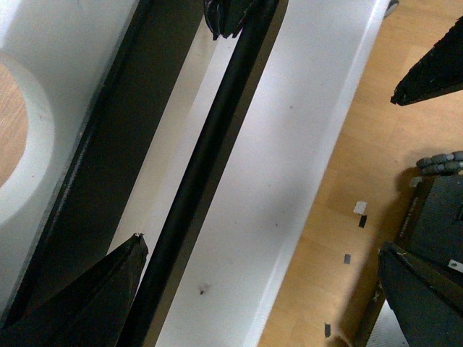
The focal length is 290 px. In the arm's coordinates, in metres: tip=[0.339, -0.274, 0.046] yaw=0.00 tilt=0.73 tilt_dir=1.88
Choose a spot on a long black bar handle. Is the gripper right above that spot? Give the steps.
Long black bar handle: at (194, 181)
Going straight down, the gripper lands at: (284, 232)
Gap right in the picture ≈ -0.016 m
Gap up in the picture ≈ 0.017 m
Picture right, in the arm's axes = (cos(yaw), sin(yaw)) = (cos(0.00), sin(0.00)) = (1.000, 0.000)
Picture up, in the arm's axes = (-sin(yaw), cos(yaw)) = (0.000, 1.000)
Move = gap right * picture right + gap up * picture up = -0.016 * (1.000, 0.000) + 0.017 * (0.000, 1.000) = (-0.016, 0.017) m
New position = tip + move = (0.339, -0.274) + (-0.016, 0.017) = (0.323, -0.257) m
Distance to move = sqrt((-0.016)^2 + 0.017^2) = 0.023 m
Lined up (within 0.02 m)? 0.023 >= 0.02, so no
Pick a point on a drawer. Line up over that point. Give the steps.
Drawer: at (281, 181)
Going straight down, the gripper lands at: (284, 232)
Gap right in the picture ≈ -0.002 m
Gap up in the picture ≈ 0.043 m
Picture right, in the arm's axes = (cos(yaw), sin(yaw)) = (cos(0.00), sin(0.00)) = (1.000, 0.000)
Picture up, in the arm's axes = (-sin(yaw), cos(yaw)) = (0.000, 1.000)
Move = gap right * picture right + gap up * picture up = -0.002 * (1.000, 0.000) + 0.043 * (0.000, 1.000) = (-0.002, 0.043) m
New position = tip + move = (0.339, -0.274) + (-0.002, 0.043) = (0.337, -0.231) m
Distance to move = sqrt((-0.002)^2 + 0.043^2) = 0.043 m
Lined up before the move (within 0.02 m)? 0.043 >= 0.02, so no
